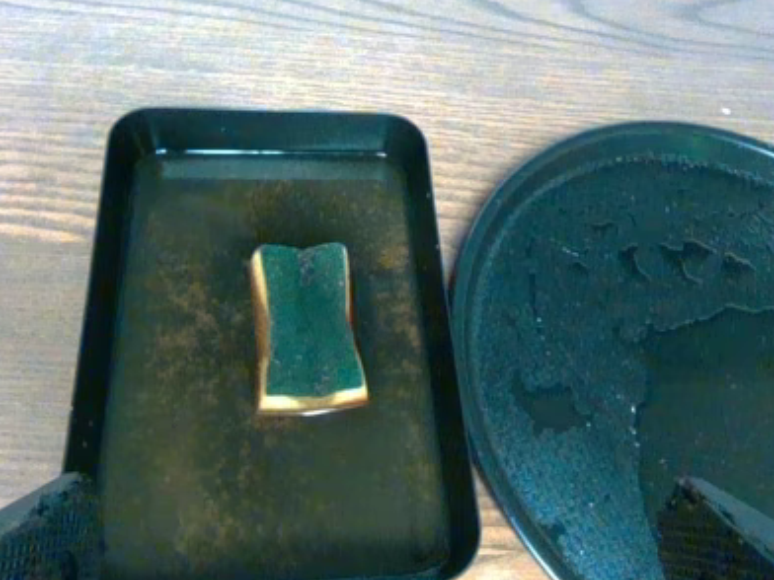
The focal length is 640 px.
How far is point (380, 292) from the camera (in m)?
0.38
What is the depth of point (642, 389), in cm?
37.6
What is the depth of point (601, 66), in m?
0.50
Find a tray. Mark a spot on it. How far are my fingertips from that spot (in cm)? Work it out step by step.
Where the fingertips would meet: pixel (376, 509), depth ≈ 9.5 cm
Tray: pixel (261, 506), depth ≈ 31.8 cm
Forward = object depth - fingertip depth = 31.8 - 9.5 = 22.3 cm
Right of the fingertips ≈ -5.9 cm
Down from the fingertips ≈ 7.7 cm
Total distance = √(forward² + right² + down²) = √(22.3² + (-5.9)² + 7.7²) = 24.3 cm
